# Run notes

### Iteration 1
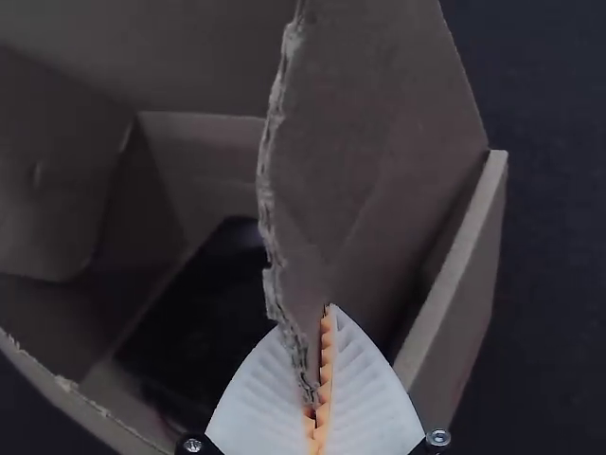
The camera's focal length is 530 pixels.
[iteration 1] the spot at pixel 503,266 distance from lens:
22.6 centimetres

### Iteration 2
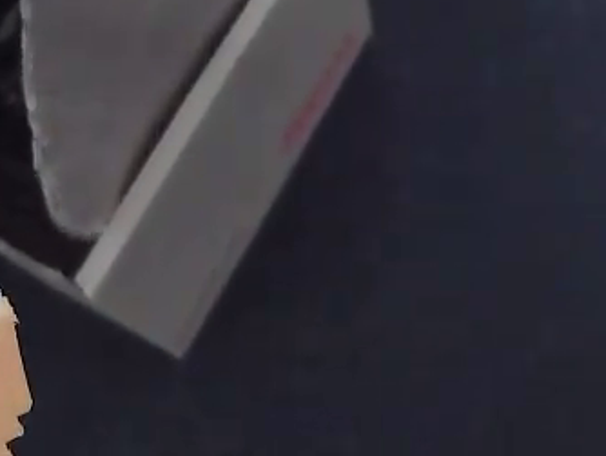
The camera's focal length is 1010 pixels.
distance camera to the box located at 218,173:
26.2 centimetres
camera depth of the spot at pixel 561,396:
29.3 centimetres
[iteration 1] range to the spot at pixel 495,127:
25.4 centimetres
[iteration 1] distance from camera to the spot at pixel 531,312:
21.3 centimetres
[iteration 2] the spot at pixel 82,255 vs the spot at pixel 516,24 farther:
The spot at pixel 516,24
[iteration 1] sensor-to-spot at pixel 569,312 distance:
20.5 centimetres
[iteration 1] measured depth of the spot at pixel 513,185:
23.9 centimetres
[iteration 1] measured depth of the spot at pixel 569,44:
25.5 centimetres
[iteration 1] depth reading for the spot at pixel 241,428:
10.5 centimetres
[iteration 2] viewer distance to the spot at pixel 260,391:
30.7 centimetres
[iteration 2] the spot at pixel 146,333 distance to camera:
26.5 centimetres
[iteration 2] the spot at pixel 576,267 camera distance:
30.5 centimetres
